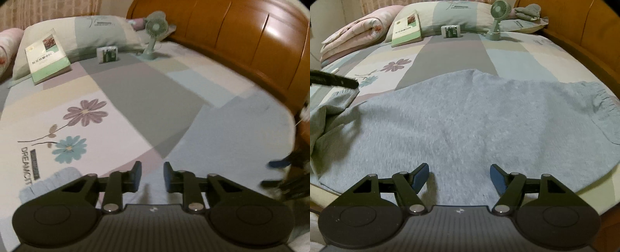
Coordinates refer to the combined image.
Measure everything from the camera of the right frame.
**depth from camera for the green desk fan @ (x=496, y=21)
In centimeters, please. Number only.**
47.5

**Where along the depth axis is the patchwork bedsheet @ (x=453, y=52), counting from the camera in centimeters? Number only.**
42.7

**Can you measure the folded pink quilt @ (x=358, y=33) to the light blue fleecy garment @ (x=465, y=116) in centimeters? Number only.**
111.0

